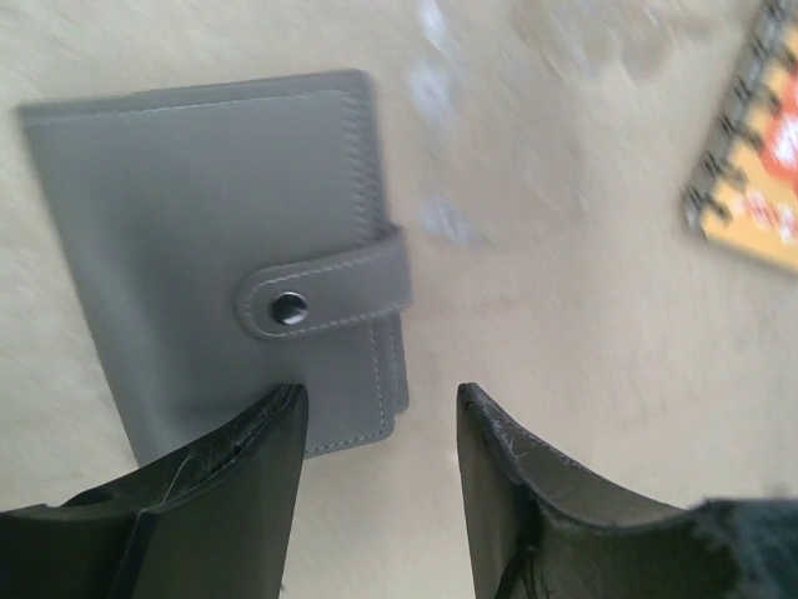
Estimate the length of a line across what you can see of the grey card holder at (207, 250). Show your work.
Physical size ≈ 8.5 cm
Edges: (77, 290), (407, 255)
Size in pixels = sqrt((407 - 77)^2 + (290 - 255)^2) = 332 px
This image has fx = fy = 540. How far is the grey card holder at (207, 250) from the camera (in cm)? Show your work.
Distance = focal length * physical size / size in pixels = 540 * 8.5 / 332 = 13.8 cm
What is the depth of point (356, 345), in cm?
15.3
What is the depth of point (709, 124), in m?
0.182
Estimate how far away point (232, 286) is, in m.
0.138
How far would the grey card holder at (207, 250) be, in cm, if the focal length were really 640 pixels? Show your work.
Distance = focal length * physical size / size in pixels = 640 * 8.5 / 332 = 16.4 cm
